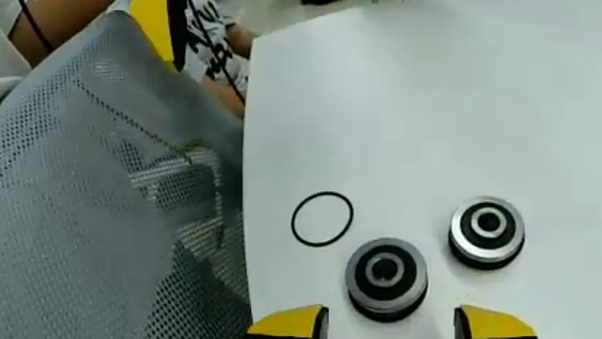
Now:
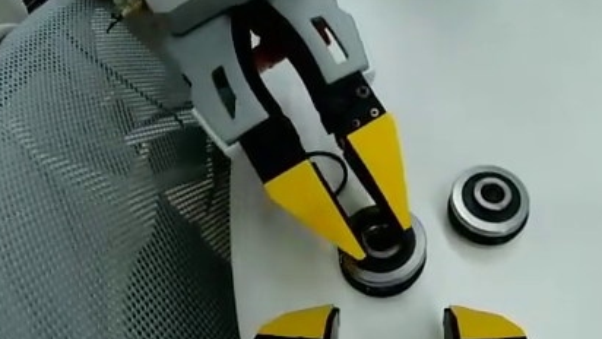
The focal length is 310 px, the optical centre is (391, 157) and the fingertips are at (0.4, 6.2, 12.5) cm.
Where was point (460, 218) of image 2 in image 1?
[460, 247]
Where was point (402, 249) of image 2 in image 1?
[405, 277]
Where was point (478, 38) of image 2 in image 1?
[469, 68]
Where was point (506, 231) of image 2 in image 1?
[503, 256]
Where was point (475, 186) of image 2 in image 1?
[472, 217]
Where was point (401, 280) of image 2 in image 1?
[405, 306]
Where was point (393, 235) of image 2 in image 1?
[396, 265]
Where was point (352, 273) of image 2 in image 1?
[359, 301]
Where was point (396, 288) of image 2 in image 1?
[401, 313]
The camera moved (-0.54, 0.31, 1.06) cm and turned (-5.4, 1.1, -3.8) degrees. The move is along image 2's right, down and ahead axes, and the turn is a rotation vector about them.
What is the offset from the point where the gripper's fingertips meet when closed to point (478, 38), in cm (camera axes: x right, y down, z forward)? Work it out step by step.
Same point in image 1: (469, 68)
Lens distortion: too large to triangulate
Depth by eye ≈ 30.0 cm
Right of the camera ≈ 9.1 cm
Down from the camera ≈ -12.5 cm
Offset = (right, down, depth) - fingertips = (9.1, -12.5, 30.0) - (0.4, 6.2, 12.5) = (8.7, -18.7, 17.5) cm
If I closed now, would that point be between the fingertips? no
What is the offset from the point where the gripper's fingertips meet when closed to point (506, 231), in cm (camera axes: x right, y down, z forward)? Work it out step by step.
Same point in image 1: (503, 256)
Lens distortion: noticeable, but triangulation still works here
Corrected for the turn = (503, 256) rotated by (5.4, -1.1, 3.8) degrees = (488, 231)
Parallax in x = 488 - 506 = -18 px
Pixels from centre = 488 - 391 = 97 px
Depth = (focal length × move right - pixels from centre × move ahead) / parallax = (310 × (-0.54) - 97 × 1.06) / (-18) = (-167.4 - 102.82) / (-18) = -270.22 / (-18) = 15.0 cm
Right of the camera ≈ 5.9 cm
Down from the camera ≈ 3.8 cm
Offset = (right, down, depth) - fingertips = (5.9, 3.8, 15.0) - (0.4, 6.2, 12.5) = (5.5, -2.4, 2.5) cm
If I closed now, would that point be between the fingertips? no
